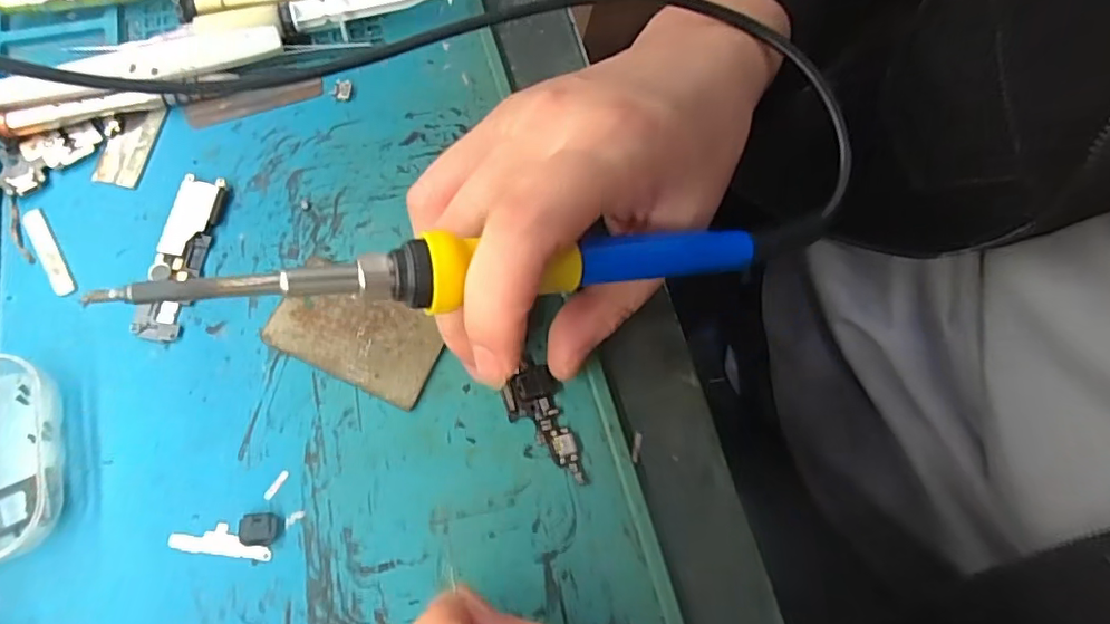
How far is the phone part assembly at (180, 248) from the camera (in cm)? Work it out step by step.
Endpoints: (206, 181), (150, 340)
Physical size ~ 6.3 cm
Apparent size = sqrt((206 - 150)**2 + (340 - 181)**2) = 169 px
Focal length ~ 620 px
Depth = focal length * physical size / apparent size = 620 * 6.3 / 169 = 23.1 cm
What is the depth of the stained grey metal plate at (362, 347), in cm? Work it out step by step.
Endpoints: (281, 301), (432, 371)
Physical size ~ 6.0 cm
Apparent size = sqrt((432 - 281)**2 + (371 - 301)**2) = 166 px
Depth = focal length * physical size / apparent size = 620 * 6.0 / 166 = 22.4 cm
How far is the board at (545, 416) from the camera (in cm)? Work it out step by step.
Endpoints: (533, 362), (577, 484)
Physical size ~ 4.5 cm
Apparent size = sqrt((577 - 533)**2 + (484 - 362)**2) = 130 px
Depth = focal length * physical size / apparent size = 620 * 4.5 / 130 = 21.5 cm
